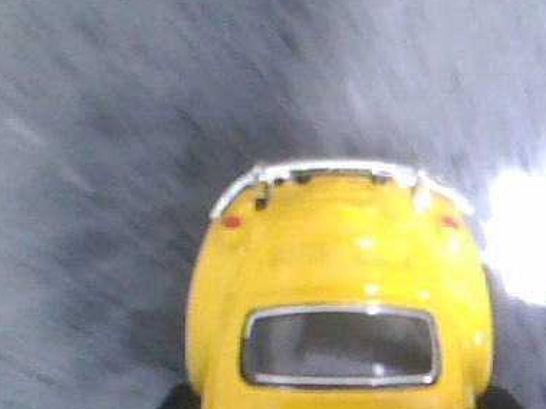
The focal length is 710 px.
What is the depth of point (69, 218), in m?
0.135
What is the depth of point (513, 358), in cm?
13.7
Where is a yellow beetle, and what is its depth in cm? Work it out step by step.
Position in the image: (339, 327)
Edge pixels: (201, 403), (473, 403)
Span in pixels = 473 - 201 = 272 px
Actual span ~ 3.8 cm
Distance from the camera = focal length * actual span / span in pixels = 710 * 3.8 / 272 = 9.9 cm
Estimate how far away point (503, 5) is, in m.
0.124
